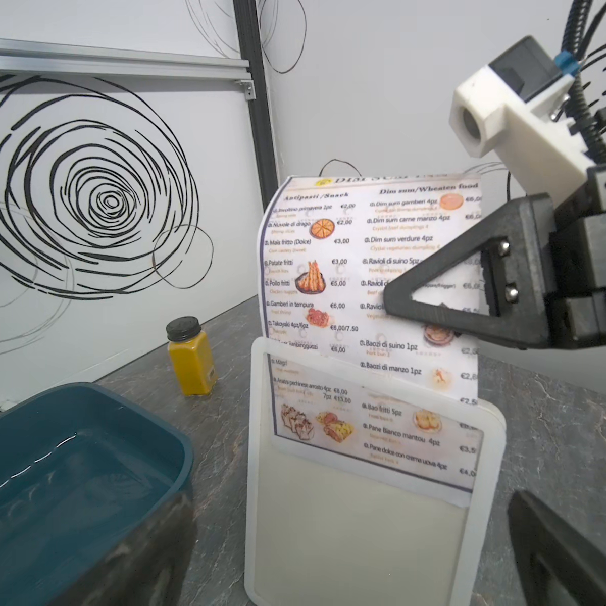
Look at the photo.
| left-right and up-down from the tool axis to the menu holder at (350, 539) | right by 0.0 inches, down by 5.4 inches |
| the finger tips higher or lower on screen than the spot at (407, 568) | higher |
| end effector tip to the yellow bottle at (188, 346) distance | 16.9 inches |
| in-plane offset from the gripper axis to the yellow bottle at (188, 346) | left by 8.6 inches, down by 6.6 inches |
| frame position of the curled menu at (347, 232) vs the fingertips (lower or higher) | higher |
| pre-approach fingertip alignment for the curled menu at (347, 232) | left by 0.0 inches, up by 1.3 inches |
